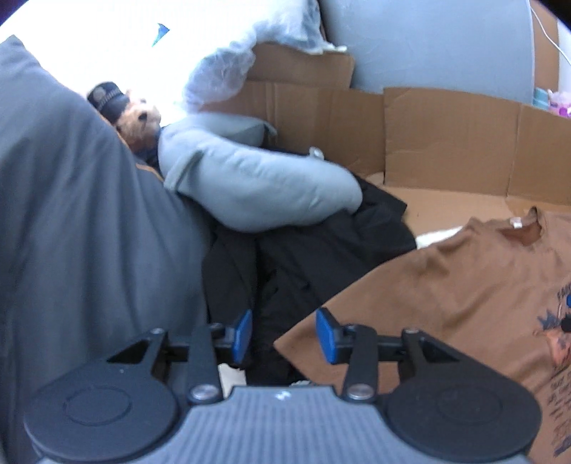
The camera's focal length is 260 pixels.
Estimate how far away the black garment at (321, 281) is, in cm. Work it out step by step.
Physical size ≈ 21.0 cm
Opposite edges: (210, 317), (391, 259)
Apparent size = √((391 − 210)² + (317 − 259)²) = 190 px
Distance from the camera = focal length × physical size / apparent size = 260 × 21.0 / 190 = 28.7 cm
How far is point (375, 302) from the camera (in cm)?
25.8
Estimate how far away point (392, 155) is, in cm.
48.3
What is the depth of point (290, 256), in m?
0.292
